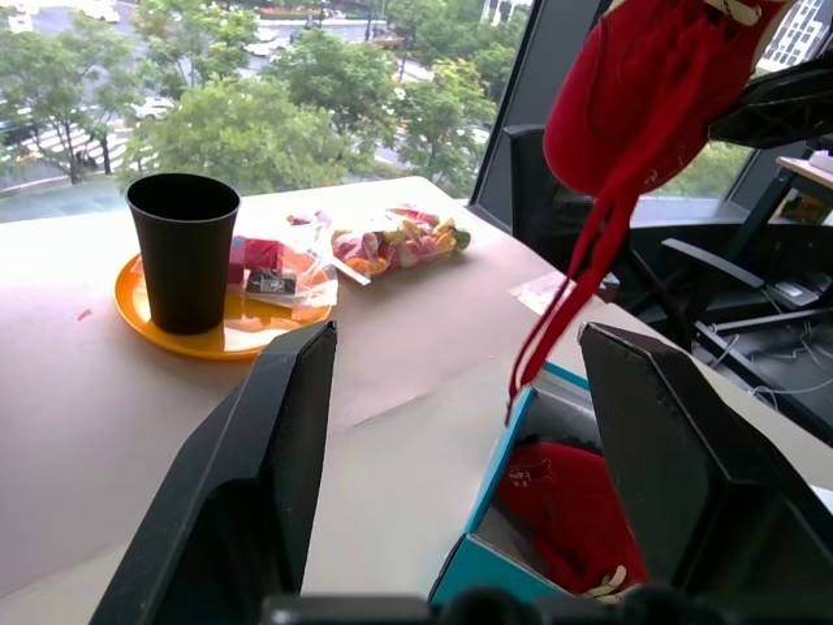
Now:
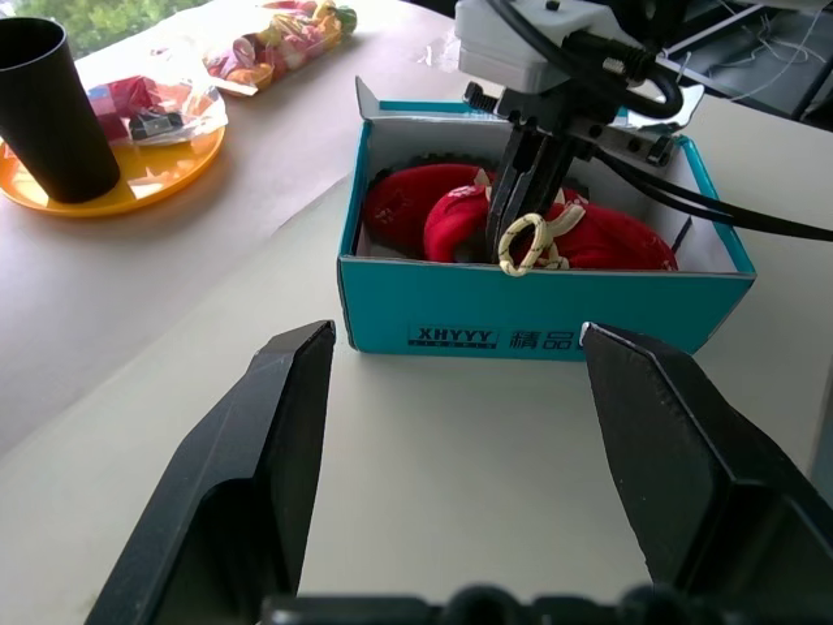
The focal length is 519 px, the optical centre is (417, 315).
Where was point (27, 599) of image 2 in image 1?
out of view
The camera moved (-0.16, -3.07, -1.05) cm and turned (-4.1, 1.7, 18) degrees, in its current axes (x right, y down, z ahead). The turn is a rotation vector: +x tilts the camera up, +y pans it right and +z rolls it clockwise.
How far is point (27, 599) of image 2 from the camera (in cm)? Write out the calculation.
In image 1: out of view, so can't triangulate
Depth ≈ 22.1 cm
